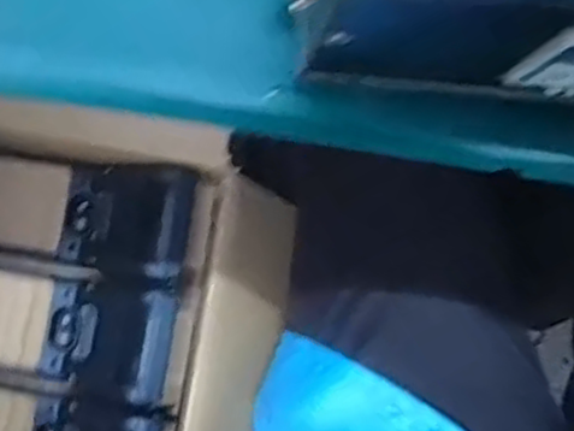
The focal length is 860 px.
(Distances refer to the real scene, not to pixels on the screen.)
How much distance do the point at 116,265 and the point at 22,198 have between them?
0.294ft

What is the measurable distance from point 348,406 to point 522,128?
8.73 inches

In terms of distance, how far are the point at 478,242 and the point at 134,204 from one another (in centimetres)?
32.3

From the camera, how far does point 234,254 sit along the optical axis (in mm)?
547

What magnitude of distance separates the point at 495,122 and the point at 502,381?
0.23 meters

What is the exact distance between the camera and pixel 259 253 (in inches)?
22.14

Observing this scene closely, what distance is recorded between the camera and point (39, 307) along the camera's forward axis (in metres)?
0.57

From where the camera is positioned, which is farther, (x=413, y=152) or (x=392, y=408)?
(x=392, y=408)

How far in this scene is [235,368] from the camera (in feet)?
1.85

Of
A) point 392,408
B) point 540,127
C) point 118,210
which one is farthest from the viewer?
point 118,210

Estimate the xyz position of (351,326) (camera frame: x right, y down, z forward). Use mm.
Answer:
(38, 66, 527)

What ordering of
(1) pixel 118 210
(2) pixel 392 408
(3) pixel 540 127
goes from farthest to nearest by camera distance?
(1) pixel 118 210
(2) pixel 392 408
(3) pixel 540 127

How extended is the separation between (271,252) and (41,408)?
18.3 centimetres

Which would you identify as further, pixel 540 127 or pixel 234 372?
pixel 234 372

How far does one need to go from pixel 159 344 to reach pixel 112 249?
73mm

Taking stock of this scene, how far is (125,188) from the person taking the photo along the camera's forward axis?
552 millimetres

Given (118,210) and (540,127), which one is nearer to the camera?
(540,127)

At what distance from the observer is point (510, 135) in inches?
13.22

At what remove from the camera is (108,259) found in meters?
0.56

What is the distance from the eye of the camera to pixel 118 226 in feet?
1.82

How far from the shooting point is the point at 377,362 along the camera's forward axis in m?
0.52

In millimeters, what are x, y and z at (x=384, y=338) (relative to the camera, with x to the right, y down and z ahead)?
(56, 73, 525)

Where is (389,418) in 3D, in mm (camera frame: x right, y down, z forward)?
(55, 112, 494)
